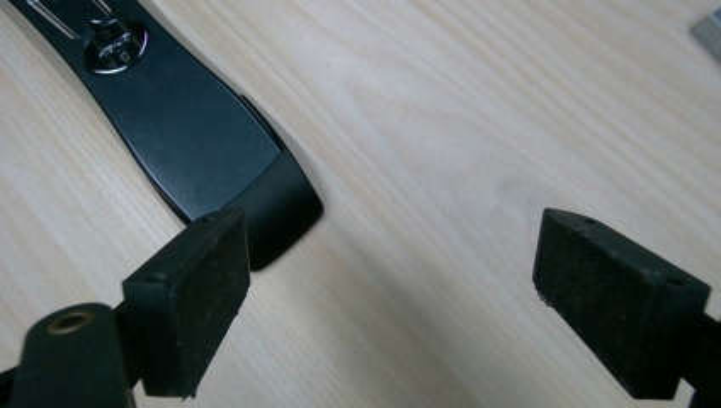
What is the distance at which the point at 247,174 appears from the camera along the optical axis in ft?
0.453

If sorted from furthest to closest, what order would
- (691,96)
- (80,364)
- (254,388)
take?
(691,96), (254,388), (80,364)

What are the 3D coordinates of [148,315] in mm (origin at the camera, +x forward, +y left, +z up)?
(62, 36, -19)

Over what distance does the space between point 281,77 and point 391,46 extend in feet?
0.168

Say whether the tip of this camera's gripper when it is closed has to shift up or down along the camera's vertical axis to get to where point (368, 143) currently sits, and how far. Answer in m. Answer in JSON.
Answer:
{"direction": "up", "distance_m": 0.032}

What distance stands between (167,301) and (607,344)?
8.3 centimetres

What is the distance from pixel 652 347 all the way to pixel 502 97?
11.9 cm

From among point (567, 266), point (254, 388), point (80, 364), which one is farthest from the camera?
point (254, 388)

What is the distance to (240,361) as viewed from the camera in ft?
0.453

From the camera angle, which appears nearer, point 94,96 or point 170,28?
point 94,96

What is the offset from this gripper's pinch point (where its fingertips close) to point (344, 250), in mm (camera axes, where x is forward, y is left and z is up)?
(34, 15, -12)

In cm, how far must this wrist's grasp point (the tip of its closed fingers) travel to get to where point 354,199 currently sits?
4.0

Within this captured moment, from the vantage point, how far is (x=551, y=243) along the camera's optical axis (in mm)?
91

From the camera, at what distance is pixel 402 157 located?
6.06 inches

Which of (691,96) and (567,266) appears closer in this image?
(567,266)

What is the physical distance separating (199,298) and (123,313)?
1.2 cm

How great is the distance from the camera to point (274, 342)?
139mm

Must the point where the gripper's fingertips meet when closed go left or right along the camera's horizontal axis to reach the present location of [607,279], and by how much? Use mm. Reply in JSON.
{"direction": "right", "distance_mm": 40}

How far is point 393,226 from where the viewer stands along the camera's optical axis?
0.148m

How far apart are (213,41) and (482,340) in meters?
0.171

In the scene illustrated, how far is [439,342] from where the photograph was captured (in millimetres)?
138

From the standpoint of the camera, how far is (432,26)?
0.548 feet

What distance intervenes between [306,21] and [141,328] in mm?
150

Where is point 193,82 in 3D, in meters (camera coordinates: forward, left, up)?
(0.147, 0.067, 0.048)

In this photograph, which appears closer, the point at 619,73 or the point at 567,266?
the point at 567,266

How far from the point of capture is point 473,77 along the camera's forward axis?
0.161 m

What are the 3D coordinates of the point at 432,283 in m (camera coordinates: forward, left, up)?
(0.143, -0.028, -0.031)
